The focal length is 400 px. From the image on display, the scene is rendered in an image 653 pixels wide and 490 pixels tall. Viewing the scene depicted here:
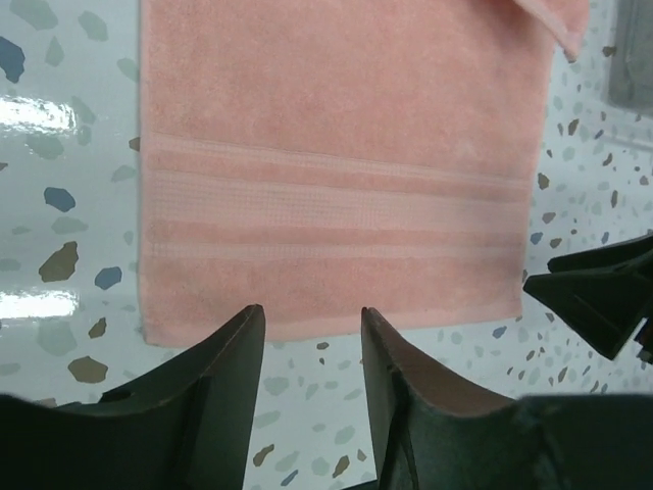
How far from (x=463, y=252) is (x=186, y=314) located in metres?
0.24

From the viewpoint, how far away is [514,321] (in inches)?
15.90

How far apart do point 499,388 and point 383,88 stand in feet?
1.04

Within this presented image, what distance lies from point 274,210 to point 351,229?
0.205ft

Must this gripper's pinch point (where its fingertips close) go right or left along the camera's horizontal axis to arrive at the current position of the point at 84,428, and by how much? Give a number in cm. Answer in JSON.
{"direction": "left", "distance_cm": 1.8}

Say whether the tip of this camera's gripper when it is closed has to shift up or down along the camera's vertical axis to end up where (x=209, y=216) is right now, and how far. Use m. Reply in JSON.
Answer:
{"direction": "up", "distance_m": 0.045}

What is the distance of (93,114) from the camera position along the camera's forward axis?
0.728ft

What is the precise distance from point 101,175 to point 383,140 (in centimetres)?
19.4

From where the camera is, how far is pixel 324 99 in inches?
11.08

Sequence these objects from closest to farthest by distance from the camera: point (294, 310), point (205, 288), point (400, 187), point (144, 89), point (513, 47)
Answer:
point (144, 89) < point (205, 288) < point (294, 310) < point (400, 187) < point (513, 47)

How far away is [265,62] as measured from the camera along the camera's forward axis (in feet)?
0.85

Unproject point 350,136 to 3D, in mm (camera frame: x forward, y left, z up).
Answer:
(294, -13, 83)

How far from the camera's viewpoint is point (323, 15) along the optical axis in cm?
27.3

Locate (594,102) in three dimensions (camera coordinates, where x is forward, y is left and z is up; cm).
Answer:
(41.5, -27.6, 15.4)

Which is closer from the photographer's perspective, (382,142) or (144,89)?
(144,89)

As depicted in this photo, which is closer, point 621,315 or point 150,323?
point 150,323

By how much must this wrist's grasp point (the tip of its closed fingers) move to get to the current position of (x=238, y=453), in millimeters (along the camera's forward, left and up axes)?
(-49, 16, -27)

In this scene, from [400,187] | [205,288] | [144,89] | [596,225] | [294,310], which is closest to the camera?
[144,89]

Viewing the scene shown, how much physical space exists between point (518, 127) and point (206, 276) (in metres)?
0.31

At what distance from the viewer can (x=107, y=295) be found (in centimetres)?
23.7

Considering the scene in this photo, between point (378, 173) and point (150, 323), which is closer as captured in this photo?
point (150, 323)

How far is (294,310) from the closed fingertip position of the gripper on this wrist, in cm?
14.7

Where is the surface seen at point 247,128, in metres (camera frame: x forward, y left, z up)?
(0.260, 0.056, 0.079)

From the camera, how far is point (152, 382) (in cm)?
8.0

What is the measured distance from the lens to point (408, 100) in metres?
0.31

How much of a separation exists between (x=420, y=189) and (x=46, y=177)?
0.26m

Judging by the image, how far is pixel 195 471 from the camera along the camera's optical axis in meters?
0.07
